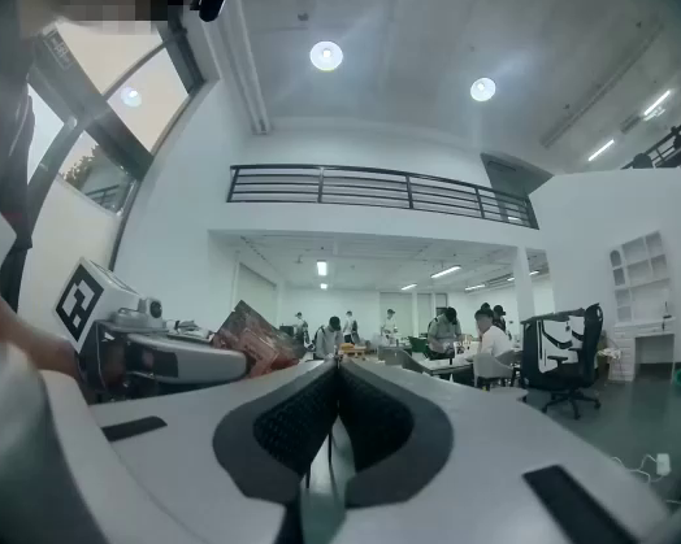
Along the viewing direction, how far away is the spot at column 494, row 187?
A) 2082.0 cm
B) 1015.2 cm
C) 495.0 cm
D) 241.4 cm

C

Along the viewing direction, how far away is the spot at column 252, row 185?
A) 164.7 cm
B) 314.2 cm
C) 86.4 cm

B

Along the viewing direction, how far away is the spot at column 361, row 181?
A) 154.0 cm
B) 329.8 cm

B

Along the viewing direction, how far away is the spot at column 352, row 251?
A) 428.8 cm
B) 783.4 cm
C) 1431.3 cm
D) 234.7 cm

A

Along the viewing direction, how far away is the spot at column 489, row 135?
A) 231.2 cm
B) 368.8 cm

B

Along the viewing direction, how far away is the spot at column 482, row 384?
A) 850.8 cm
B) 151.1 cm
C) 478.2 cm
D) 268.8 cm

B

